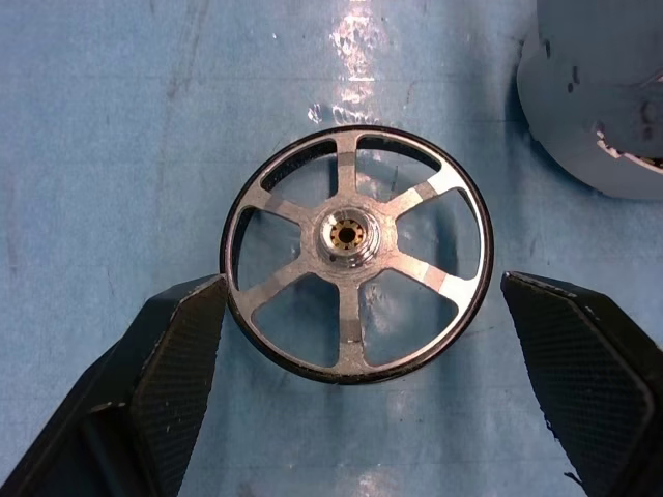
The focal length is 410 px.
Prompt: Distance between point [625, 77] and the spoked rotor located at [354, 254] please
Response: 77 millimetres

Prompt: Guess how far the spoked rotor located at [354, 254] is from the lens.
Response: 111 millimetres

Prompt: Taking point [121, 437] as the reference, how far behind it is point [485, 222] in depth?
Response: 61 millimetres

